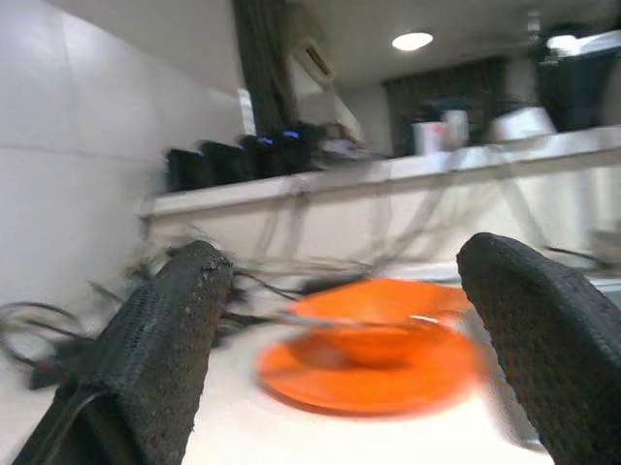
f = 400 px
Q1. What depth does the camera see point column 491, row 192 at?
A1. About 0.710 m.

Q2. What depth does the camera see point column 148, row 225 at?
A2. About 0.881 m.

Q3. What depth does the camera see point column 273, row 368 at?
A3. About 0.423 m.

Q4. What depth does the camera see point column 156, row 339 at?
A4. About 0.064 m.

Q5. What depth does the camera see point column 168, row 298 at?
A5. About 0.073 m.

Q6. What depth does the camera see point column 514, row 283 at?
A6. About 0.079 m.

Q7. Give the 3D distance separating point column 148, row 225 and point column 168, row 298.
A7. Around 0.880 m, point to point.

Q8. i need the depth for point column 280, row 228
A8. 0.817 m.

